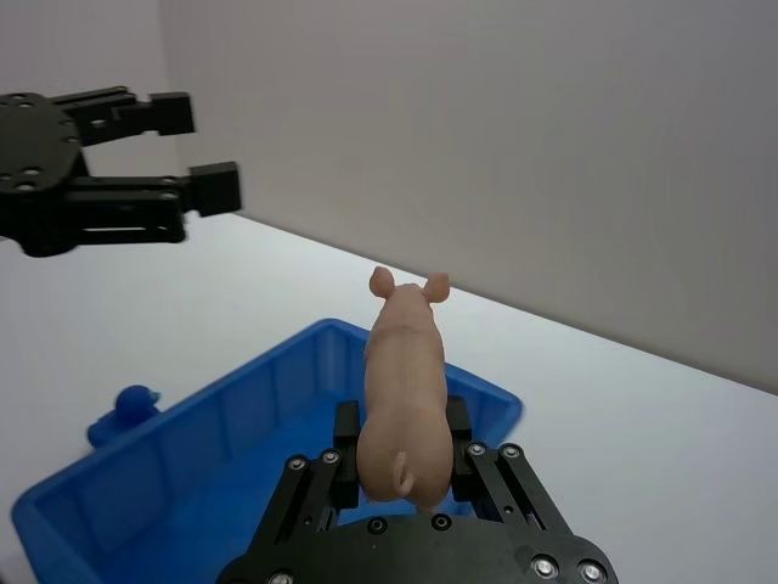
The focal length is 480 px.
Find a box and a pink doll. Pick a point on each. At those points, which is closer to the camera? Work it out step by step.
Box: pixel (219, 426), depth ≈ 32.8 cm
Pink doll: pixel (400, 382), depth ≈ 15.6 cm
Depths: 15.6 < 32.8
Closer to the camera: pink doll
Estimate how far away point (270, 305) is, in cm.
56.4
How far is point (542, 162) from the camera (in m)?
0.511
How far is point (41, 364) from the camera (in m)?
0.457
